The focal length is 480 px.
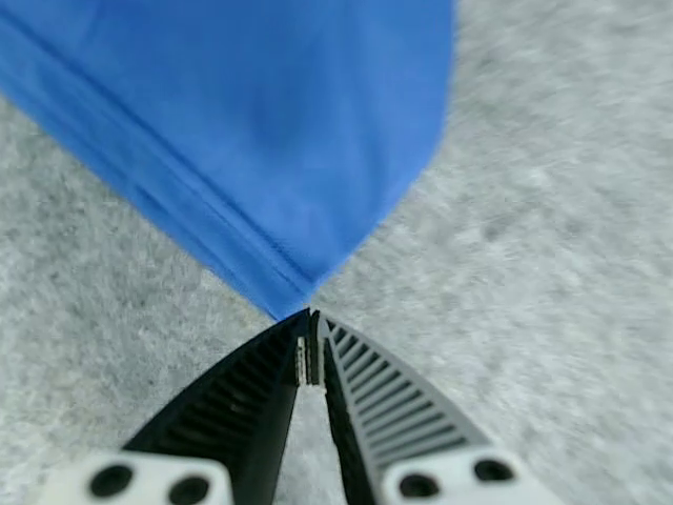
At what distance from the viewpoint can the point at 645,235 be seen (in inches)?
7.21

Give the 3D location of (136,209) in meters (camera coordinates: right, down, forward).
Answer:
(-0.069, -0.014, 0.173)

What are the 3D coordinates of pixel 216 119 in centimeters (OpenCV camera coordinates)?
(-3.9, -4.5, 16.7)

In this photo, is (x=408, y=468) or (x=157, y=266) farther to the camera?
(x=157, y=266)

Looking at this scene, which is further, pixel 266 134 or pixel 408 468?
pixel 266 134

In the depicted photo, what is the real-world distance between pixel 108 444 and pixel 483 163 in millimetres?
182

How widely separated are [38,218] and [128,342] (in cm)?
5.6

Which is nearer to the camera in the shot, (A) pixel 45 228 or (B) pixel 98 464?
(B) pixel 98 464

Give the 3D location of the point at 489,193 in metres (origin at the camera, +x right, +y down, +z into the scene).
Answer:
(0.060, -0.020, 0.177)

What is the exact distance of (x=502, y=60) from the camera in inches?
6.61

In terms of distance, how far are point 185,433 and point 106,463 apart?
1.5 cm

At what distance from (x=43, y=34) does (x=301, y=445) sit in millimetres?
177

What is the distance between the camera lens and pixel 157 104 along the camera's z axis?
0.165 meters

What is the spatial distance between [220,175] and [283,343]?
0.255 feet

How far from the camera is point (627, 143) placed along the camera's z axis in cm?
17.6

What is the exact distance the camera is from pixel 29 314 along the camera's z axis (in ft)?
0.594

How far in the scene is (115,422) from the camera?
192 millimetres

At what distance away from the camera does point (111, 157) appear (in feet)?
0.553

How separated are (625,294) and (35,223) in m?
0.224

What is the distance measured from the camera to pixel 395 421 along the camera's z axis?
0.288 feet

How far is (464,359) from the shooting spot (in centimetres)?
19.1
